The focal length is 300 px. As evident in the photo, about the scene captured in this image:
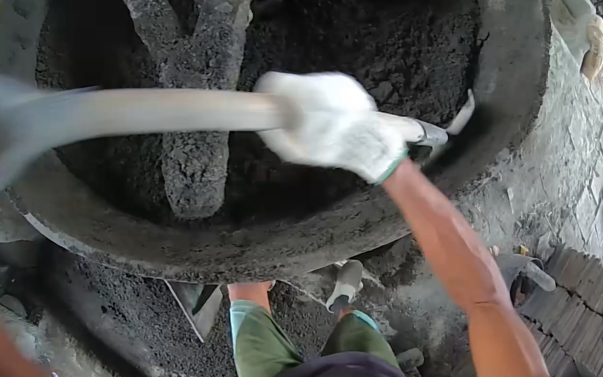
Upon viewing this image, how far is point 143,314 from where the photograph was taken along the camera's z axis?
119.5 centimetres

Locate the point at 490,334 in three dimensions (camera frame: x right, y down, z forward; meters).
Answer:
(0.177, 0.134, 0.209)

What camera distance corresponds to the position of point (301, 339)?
1494 millimetres

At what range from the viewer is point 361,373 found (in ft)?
1.45

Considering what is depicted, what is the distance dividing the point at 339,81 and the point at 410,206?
14.9cm

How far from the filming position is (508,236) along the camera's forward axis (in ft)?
4.83

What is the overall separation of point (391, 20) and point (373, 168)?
667mm

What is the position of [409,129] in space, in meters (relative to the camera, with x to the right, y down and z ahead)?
(0.157, -0.090, 0.409)

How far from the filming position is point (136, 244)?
0.49 m

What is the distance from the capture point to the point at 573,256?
1.31 m

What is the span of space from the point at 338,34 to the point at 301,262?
59.8 cm

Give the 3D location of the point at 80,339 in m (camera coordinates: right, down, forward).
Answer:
(-1.523, 0.915, 1.347)

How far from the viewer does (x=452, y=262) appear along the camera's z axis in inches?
11.14

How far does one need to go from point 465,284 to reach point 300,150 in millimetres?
232

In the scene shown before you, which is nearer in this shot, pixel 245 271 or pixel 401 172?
pixel 401 172

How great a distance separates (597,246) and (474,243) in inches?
118.13

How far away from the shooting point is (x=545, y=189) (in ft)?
4.95

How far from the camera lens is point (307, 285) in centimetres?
120.8

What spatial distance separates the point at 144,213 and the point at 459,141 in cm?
76.8
